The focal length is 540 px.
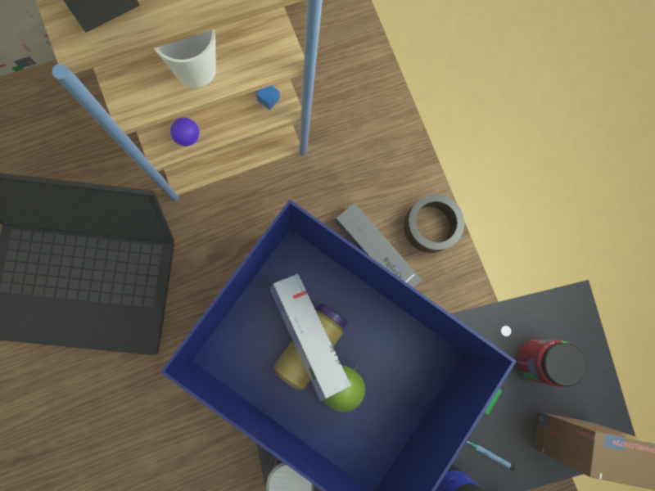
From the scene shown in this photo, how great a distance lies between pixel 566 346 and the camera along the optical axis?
2.928 feet

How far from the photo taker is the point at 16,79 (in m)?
1.002

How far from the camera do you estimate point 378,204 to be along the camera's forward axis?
1016 millimetres

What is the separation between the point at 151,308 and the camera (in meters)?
0.947

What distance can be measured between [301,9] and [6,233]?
0.691 metres

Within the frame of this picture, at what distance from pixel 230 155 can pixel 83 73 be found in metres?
0.320

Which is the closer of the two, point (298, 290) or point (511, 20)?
point (298, 290)

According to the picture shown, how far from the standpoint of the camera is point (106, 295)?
3.098 ft

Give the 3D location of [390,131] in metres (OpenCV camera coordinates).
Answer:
(0.123, -0.221, 1.039)

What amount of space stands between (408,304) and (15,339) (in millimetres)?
673

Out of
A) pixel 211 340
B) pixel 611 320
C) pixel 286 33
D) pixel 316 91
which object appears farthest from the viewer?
pixel 611 320

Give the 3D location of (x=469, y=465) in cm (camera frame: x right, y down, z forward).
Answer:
(25.3, 39.1, 95.8)

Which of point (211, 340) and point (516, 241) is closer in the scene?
point (211, 340)

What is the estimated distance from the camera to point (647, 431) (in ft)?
5.902

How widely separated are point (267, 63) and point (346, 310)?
471 millimetres

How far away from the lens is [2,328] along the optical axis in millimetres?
925

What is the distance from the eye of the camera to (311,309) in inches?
34.56
